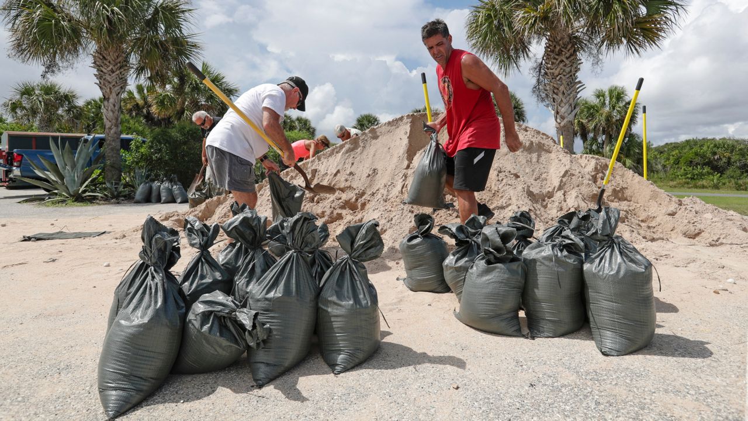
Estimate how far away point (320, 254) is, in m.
2.18
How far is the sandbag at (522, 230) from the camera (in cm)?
256.6
